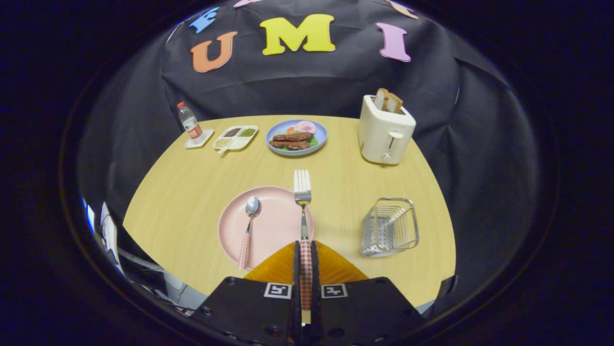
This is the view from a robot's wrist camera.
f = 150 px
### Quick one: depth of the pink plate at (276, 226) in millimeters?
295 millimeters

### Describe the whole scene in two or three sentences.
A fisheye view shows a gripper holding a fork with a checkered handle above a light wood table. On the table are a pink plate with a spoon, a wire basket, a white toaster with bread, a bluish plate of food, a divided dish and a small bottle. Black fabric hangs behind, with colourful letters on it.

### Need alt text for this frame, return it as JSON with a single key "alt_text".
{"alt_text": "Wrist camera view of a gripper holding a fork over a wooden table set with breakfast items, with colourful letters on a black cloth behind"}

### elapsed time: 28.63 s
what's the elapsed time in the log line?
28.63 s

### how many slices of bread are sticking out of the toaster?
Two

